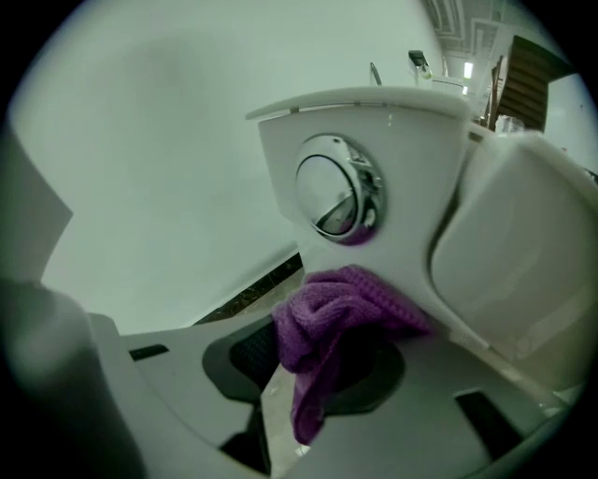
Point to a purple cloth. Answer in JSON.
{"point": [327, 313]}
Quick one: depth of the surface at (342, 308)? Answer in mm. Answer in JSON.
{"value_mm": 78}
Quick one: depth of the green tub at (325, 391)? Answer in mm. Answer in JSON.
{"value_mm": null}
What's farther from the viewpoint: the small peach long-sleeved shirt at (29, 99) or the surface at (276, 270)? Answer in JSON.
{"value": null}
